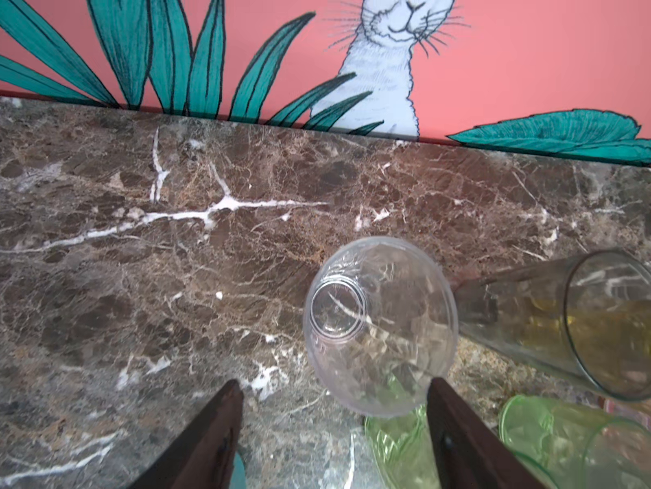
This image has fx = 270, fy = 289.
hey which is further back, the surface at (x=77, y=109) or the surface at (x=384, y=47)
Options: the surface at (x=77, y=109) | the surface at (x=384, y=47)
Answer:
the surface at (x=77, y=109)
hey which is further back, the surface at (x=630, y=400) or the surface at (x=216, y=254)
Options: the surface at (x=630, y=400) | the surface at (x=216, y=254)
Answer:
the surface at (x=216, y=254)
hey which is further back, the surface at (x=271, y=364) or the surface at (x=495, y=211)
Options: the surface at (x=271, y=364) | the surface at (x=495, y=211)
Answer:
the surface at (x=495, y=211)
How far does the camera sit from the surface at (x=158, y=111)?
Options: 17.3 cm | 30.3 cm
Answer:
30.3 cm
How far apart are the surface at (x=158, y=111) and the surface at (x=495, y=211) in real space, point to point?
Options: 84.5 cm | 40.1 cm
Answer:
40.1 cm
I need the actual distance from the surface at (x=216, y=254) to the surface at (x=384, y=47), not the on-screen one.
Options: 22.9 cm | 10.5 cm | 4.8 cm | 2.2 cm
Answer:
22.9 cm
